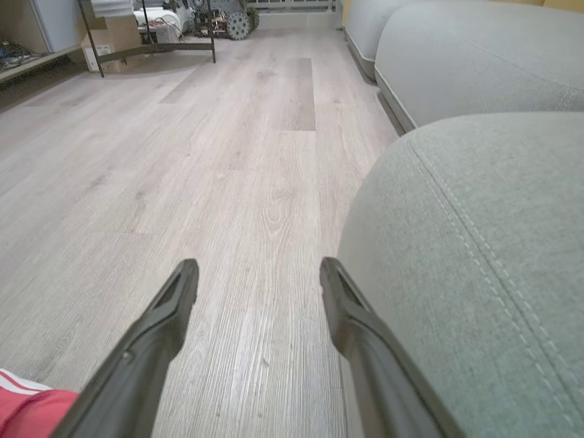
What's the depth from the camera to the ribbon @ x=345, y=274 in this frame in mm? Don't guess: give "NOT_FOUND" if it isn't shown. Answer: NOT_FOUND
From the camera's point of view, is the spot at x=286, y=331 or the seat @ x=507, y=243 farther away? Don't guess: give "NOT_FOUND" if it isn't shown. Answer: the spot at x=286, y=331
